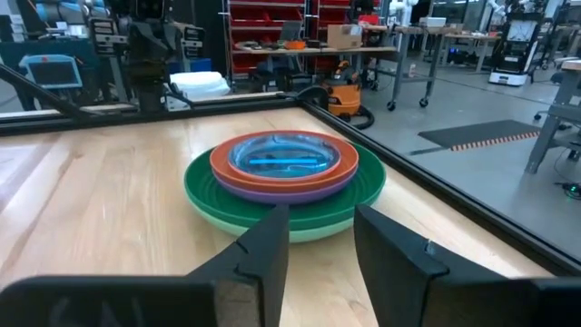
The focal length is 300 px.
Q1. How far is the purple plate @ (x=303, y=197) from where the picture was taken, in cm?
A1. 33.5 cm.

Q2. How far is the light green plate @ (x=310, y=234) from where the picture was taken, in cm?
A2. 29.1 cm.

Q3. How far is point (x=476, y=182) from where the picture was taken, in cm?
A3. 209.4 cm.

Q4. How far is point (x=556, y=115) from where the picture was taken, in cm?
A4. 212.8 cm.

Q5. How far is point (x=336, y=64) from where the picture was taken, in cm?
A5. 338.8 cm.

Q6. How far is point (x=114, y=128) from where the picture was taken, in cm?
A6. 62.7 cm.

